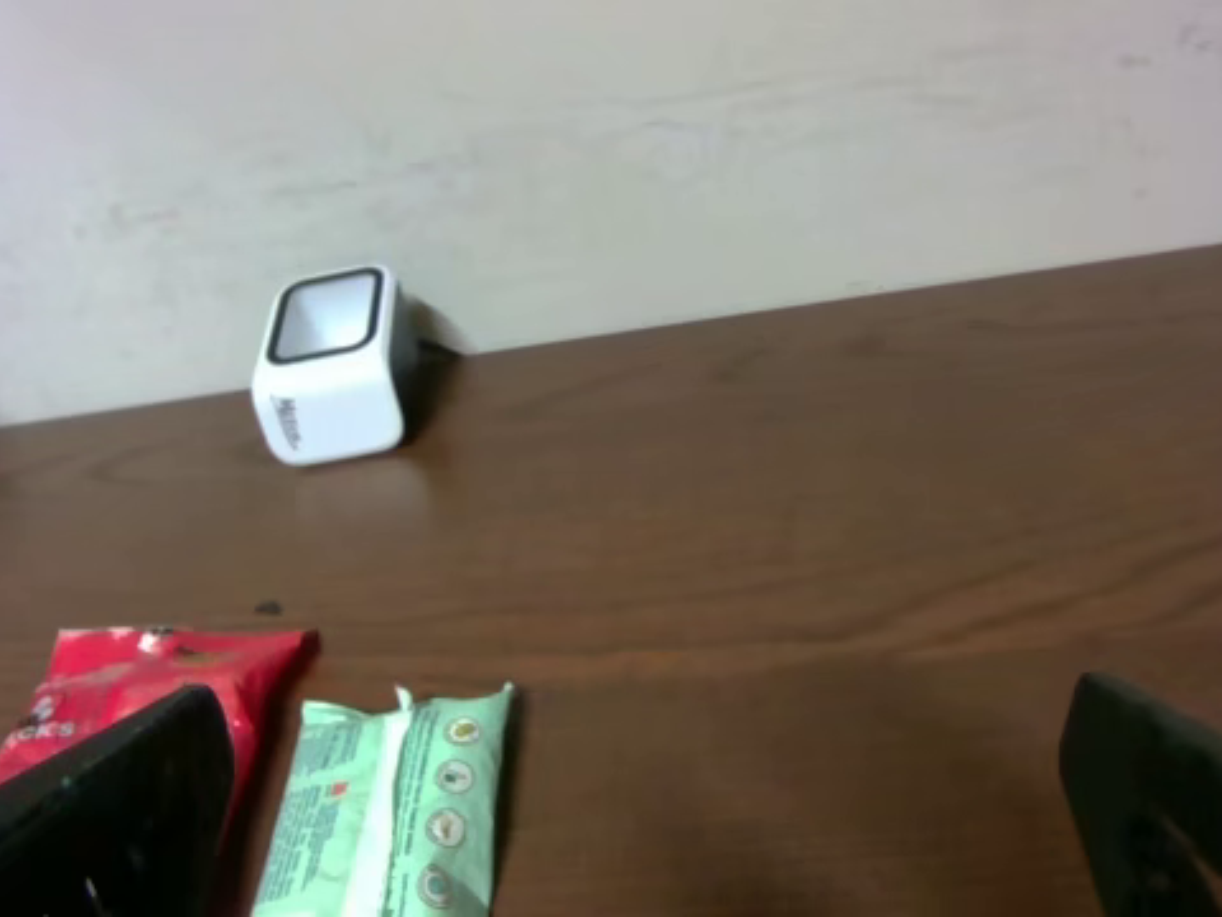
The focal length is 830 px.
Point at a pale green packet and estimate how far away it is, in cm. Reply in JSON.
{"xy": [383, 829], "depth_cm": 25.3}
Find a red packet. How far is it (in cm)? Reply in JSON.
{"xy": [118, 666], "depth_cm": 34.1}
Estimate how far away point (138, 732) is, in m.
0.081
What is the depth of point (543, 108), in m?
0.542
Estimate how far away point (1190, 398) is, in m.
0.420
